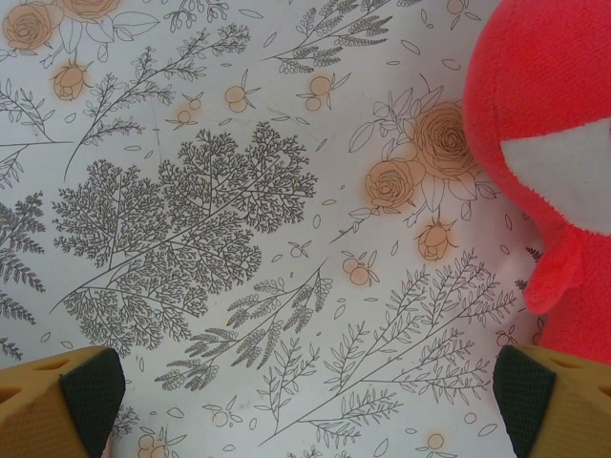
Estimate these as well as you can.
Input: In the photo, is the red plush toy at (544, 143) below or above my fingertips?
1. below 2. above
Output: 2
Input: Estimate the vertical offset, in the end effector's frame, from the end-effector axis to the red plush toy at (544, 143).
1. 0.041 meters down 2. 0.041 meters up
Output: 2
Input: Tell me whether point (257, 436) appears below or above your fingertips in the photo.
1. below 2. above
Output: 1
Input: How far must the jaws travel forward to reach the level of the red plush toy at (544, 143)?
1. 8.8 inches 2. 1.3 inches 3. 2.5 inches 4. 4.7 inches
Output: 3
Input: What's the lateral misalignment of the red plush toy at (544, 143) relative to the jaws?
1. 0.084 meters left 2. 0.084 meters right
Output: 2
